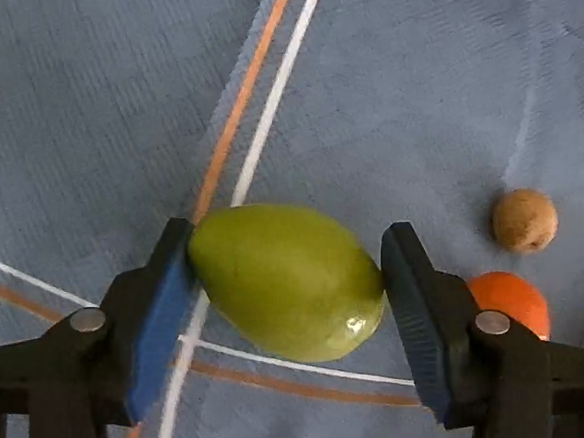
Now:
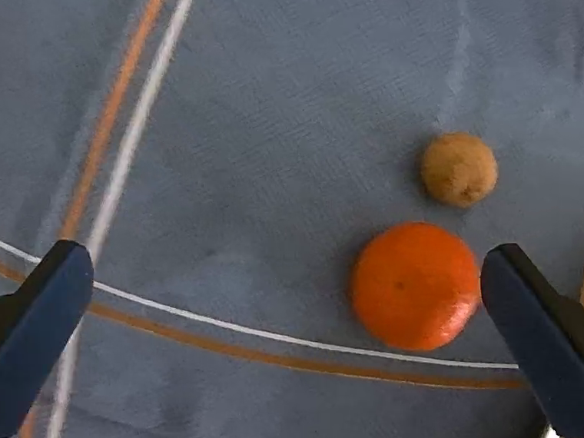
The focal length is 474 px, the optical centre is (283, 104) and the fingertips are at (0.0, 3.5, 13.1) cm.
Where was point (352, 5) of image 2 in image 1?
[444, 60]
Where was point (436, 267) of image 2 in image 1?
[518, 314]
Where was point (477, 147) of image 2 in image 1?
[547, 204]
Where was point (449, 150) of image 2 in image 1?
[527, 208]
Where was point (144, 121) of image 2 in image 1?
[253, 170]
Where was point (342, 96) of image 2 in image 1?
[434, 150]
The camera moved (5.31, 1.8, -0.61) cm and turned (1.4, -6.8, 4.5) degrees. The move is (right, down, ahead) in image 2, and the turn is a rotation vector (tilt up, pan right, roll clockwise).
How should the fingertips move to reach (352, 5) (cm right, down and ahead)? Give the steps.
Same point in image 1: (444, 60)
Lens distortion: small
Without the rotation = (444, 60) rotated by (-1.4, 6.8, -4.5) degrees = (505, 54)
Shift in x = 505 − 352 = 153 px
Pixels from centre = 505 − 283 = 222 px
Depth = (focal length × move right − pixels from centre × move ahead) / shift = (474 × 5.31 − 222 × (-0.61)) / 153 = (2516.94 − (-135.42)) / 153 = 2652.36 / 153 = 17.3 cm
Right of the camera = (x − centre x) × depth / focal length = (352 − 283) × 17.3 / 474 = 2.5 cm
Down from the camera = (y − centre y) × depth / focal length = (5 − 104) × 17.3 / 474 = -3.6 cm
Offset = (right, down, depth) − fingertips = (2.5, -3.6, 17.3) − (0.0, 3.5, 13.1) = (2.5, -7.1, 4.2) cm
Would the fingertips close on that exact spot? no
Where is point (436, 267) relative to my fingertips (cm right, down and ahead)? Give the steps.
Same point in image 1: (518, 314)
Lens distortion: too large to triangulate
Depth ≈ 11.9 cm
Right of the camera ≈ 4.2 cm
Down from the camera ≈ 4.5 cm
Offset = (right, down, depth) − fingertips = (4.2, 4.5, 11.9) − (0.0, 3.5, 13.1) = (4.2, 1.0, -1.2) cm
Would the fingertips close on that exact spot? maybe
